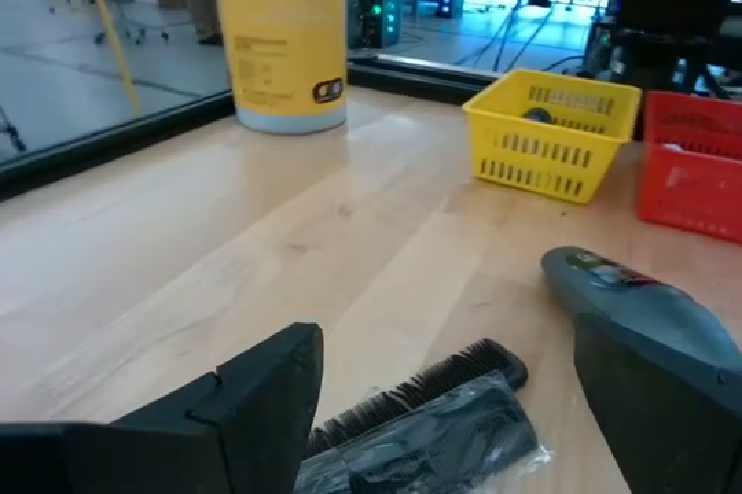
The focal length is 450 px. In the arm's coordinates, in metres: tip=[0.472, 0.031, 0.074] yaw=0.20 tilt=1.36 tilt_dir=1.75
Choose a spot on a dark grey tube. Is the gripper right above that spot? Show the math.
Dark grey tube: at (643, 309)
Going straight down, the gripper lands: below the image
Gap right in the image ≈ 0.089 m
Gap up in the image ≈ 0.055 m
Image right, in the arm's axes = (cos(yaw), sin(yaw)) = (cos(0.20), sin(0.20)) = (0.980, 0.199)
Image up, in the arm's axes = (-sin(yaw), cos(yaw)) = (-0.199, 0.980)
Move = gap right · image right + gap up · image up = 0.089 · (0.980, 0.199) + 0.055 · (-0.199, 0.980) = (0.076, 0.072) m
New position = tip + move = (0.472, 0.031) + (0.076, 0.072) = (0.548, 0.103) m
Distance to move = √(0.076² + 0.072²) = 0.105 m
Lined up (within 0.02 m)? 0.105 ≥ 0.02, so no
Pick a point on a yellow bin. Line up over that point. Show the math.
Yellow bin: at (553, 131)
Going straight down, the gripper lands: below the image
Gap right in the image ≈ 0.092 m
Gap up in the image ≈ 0.215 m
Image right, in the arm's axes = (cos(yaw), sin(yaw)) = (cos(0.20), sin(0.20)) = (0.980, 0.199)
Image up, in the arm's axes = (-sin(yaw), cos(yaw)) = (-0.199, 0.980)
Move = gap right · image right + gap up · image up = 0.092 · (0.980, 0.199) + 0.215 · (-0.199, 0.980) = (0.047, 0.229) m
New position = tip + move = (0.472, 0.031) + (0.047, 0.229) = (0.519, 0.260) m
Distance to move = √(0.047² + 0.229²) = 0.234 m
Lined up before moving (within 0.02 m)? 0.234 ≥ 0.02, so no
